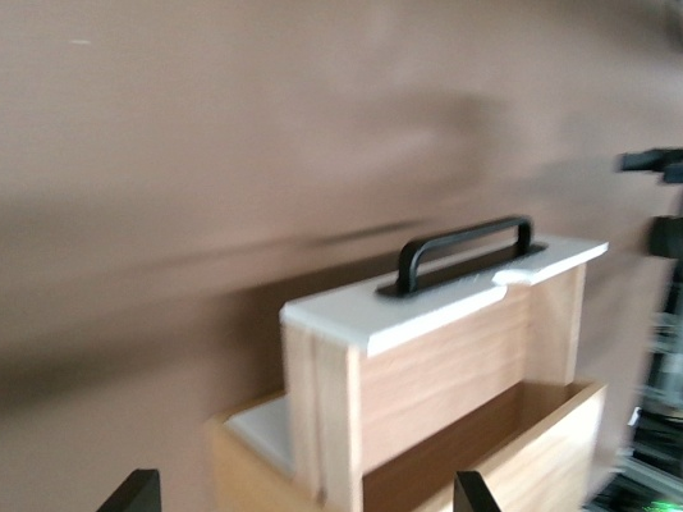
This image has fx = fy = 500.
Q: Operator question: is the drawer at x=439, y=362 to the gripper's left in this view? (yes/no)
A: No
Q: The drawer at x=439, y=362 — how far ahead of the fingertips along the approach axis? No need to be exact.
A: Still 33 cm.
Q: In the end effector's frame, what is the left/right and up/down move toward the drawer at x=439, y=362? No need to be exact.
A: Move the gripper 11 cm to the right and 4 cm down.
